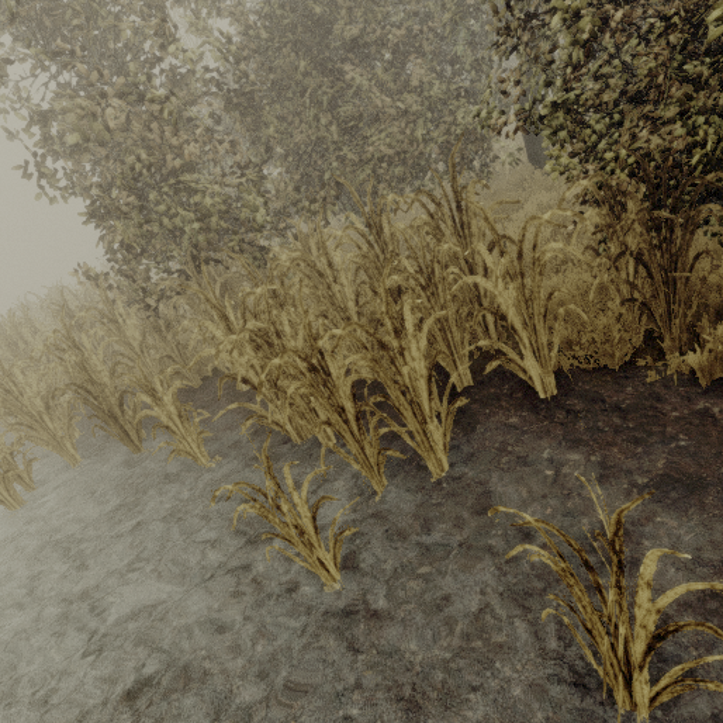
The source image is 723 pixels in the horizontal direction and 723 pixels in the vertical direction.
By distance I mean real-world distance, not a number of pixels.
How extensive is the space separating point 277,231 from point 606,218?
5.00 metres

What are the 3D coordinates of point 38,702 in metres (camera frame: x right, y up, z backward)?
(-2.22, -2.35, -3.10)

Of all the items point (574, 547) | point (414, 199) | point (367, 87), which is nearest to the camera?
point (574, 547)

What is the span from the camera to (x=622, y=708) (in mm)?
1863

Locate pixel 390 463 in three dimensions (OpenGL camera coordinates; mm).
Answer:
(244, -868, -3815)

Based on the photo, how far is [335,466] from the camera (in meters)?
4.07

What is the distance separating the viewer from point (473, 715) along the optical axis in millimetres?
2083

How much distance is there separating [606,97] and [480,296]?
1.85 metres

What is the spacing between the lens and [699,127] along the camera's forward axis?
273 centimetres

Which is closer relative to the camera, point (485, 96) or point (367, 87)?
point (485, 96)

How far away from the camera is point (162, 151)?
5.80 metres

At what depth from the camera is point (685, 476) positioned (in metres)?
2.67

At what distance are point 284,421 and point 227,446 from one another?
2.62 m

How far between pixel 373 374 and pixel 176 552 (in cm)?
260

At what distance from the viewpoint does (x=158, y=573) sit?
377 cm

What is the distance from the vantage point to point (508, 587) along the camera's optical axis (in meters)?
2.53

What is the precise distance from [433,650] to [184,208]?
6.09 metres

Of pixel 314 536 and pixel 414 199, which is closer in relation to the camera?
pixel 314 536

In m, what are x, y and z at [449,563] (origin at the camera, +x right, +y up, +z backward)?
(0.55, -1.26, -2.79)

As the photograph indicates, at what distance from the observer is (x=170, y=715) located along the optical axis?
2.65 m

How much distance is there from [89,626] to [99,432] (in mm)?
4230

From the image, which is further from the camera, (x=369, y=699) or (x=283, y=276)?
(x=283, y=276)

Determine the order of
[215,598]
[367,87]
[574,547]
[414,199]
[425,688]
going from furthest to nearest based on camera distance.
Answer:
1. [367,87]
2. [414,199]
3. [215,598]
4. [425,688]
5. [574,547]
